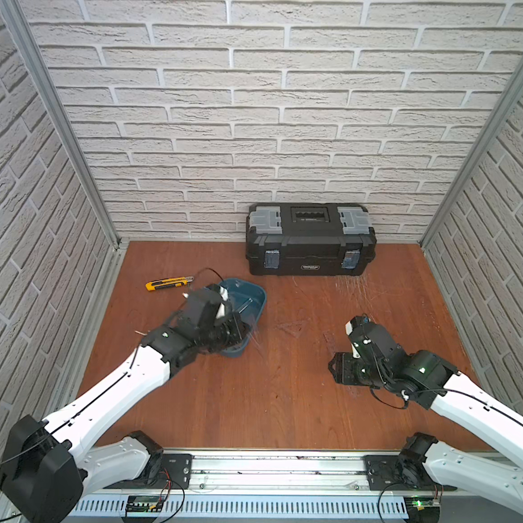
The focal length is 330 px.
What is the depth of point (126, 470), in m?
0.593
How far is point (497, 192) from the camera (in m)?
0.905
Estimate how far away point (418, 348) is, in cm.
96.4
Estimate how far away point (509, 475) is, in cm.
52.1
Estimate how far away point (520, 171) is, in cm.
82.6
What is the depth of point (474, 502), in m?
0.724
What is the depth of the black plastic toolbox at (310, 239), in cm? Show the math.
Opposite edges: (310, 202), (310, 276)
Real span ≈ 24.9 cm
Apparent span = 276 - 202 = 74 px
Depth = focal length * real span / apparent span = 330 * 24.9 / 74 = 111.0 cm
